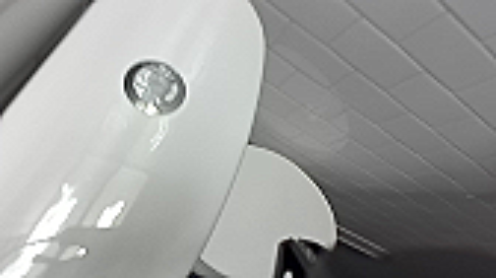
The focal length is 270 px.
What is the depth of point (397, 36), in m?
0.416
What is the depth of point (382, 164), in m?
0.707
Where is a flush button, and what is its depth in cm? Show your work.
Position in the image: (155, 84)
Edge pixels: (125, 88), (184, 88)
Span in the image = 184 − 125 = 59 px
Real span ≈ 5.8 cm
Depth = focal length × real span ÷ span in the image = 270 × 5.8 ÷ 59 = 26.5 cm
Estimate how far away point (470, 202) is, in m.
0.735
